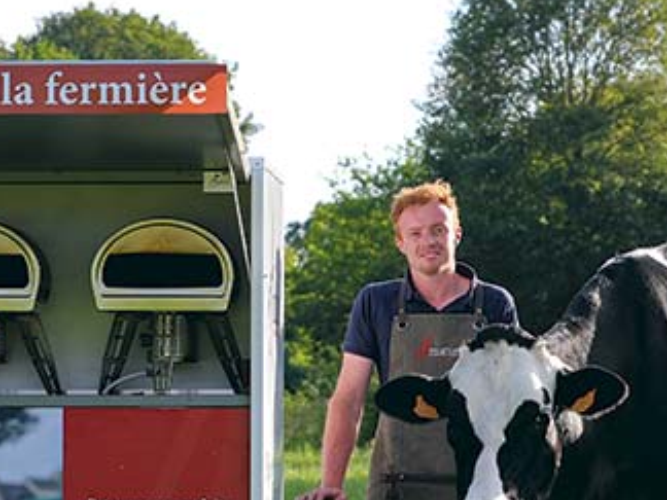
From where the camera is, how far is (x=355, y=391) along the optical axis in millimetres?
7215

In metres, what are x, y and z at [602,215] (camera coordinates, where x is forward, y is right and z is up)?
(52.07, 6.60, 0.84)

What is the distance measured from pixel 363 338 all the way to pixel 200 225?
0.71 metres

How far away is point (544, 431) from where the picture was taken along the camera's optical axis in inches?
245

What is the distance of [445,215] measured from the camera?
7112 millimetres

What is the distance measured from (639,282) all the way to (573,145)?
4743 cm

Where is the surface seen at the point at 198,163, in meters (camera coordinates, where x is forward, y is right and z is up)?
(7.08, -0.46, 0.30)

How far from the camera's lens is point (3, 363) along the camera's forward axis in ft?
24.0

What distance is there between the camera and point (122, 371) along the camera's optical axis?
7.19m

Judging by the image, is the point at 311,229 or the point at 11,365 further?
the point at 311,229

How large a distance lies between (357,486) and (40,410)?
14.1 meters

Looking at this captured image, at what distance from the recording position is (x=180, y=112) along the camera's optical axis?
6133mm

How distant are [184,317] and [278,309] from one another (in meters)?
0.37

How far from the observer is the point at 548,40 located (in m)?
56.9

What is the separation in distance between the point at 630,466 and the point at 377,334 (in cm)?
104

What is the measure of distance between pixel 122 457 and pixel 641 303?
177 centimetres

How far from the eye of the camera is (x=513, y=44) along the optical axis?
56.5m

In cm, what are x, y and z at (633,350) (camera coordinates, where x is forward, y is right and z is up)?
(677, 96, -33)

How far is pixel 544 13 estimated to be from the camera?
5697 cm
